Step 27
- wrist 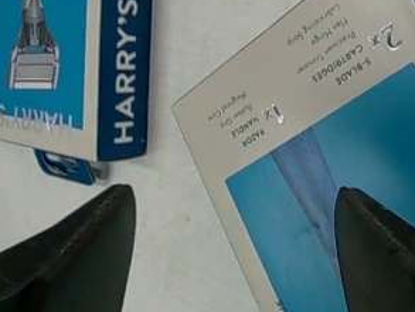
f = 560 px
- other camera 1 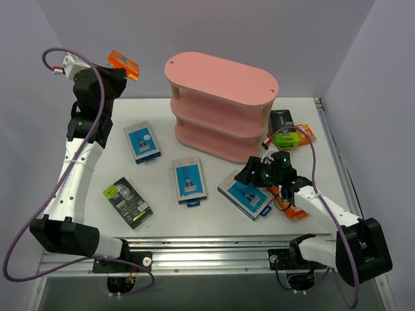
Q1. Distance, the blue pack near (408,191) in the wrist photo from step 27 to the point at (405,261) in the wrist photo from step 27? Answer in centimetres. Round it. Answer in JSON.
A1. {"estimate_cm": 10}

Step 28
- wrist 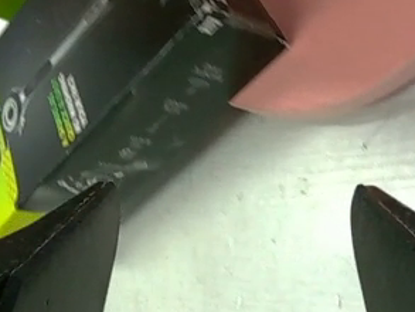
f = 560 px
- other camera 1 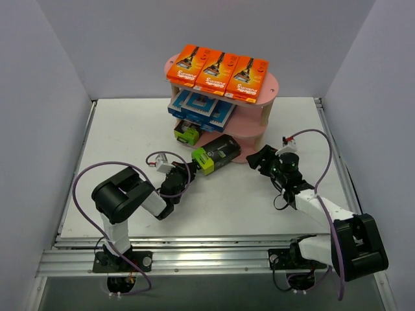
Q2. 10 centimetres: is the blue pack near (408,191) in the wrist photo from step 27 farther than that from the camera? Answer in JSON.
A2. {"estimate": true}

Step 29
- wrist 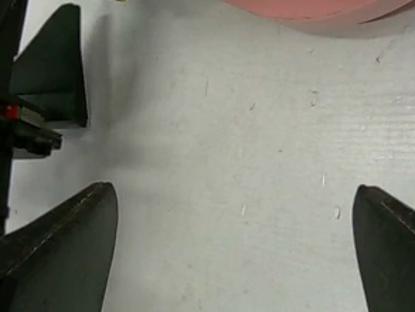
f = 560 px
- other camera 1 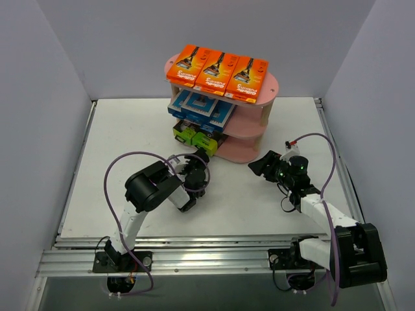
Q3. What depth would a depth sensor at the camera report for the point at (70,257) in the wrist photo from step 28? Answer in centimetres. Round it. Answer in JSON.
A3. {"estimate_cm": 11}

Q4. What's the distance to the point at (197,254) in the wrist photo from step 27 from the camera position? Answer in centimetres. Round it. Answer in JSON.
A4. {"estimate_cm": 29}

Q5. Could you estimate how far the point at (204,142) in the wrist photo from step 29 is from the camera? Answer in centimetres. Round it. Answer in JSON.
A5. {"estimate_cm": 30}

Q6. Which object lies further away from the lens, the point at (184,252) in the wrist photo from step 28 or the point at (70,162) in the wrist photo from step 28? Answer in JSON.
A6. {"estimate": "point at (184,252) in the wrist photo from step 28"}

